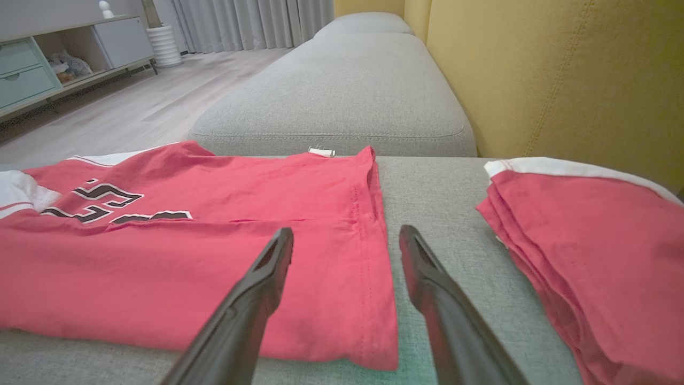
Query: Is the spot at (465, 27) nearer the camera than the spot at (70, 34) is?
Result: Yes.
Query: Q: distance between the spot at (195, 49) and the spot at (416, 90), in centimeters? Reply in plain English.
Result: The spot at (195, 49) and the spot at (416, 90) sit about 385.8 cm from each other.
Query: Compute the depth of the spot at (195, 49) in camera coordinates. In centimeters, please. Reply in plain English.
Result: From where the picture was taken, the spot at (195, 49) is about 326.2 cm away.
Query: What's the straight distance from the spot at (357, 321) over to the spot at (150, 348), in centimeters? Reply in plain English.
Result: The estimated distance from the spot at (150, 348) to the spot at (357, 321) is 10.9 cm.
Query: What's the camera's distance to the spot at (150, 348), in centimeters? Reply in plain English.
Result: The z-distance from the camera to the spot at (150, 348) is 13.3 cm.
Query: Check if the spot at (416, 90) is closer to camera than the spot at (357, 321).
Result: No.
Query: Measure the spot at (385, 133) to the spot at (465, 27), straight line. In centimeters, please. Reply in plain English.
Result: The distance of the spot at (385, 133) from the spot at (465, 27) is about 46.2 cm.
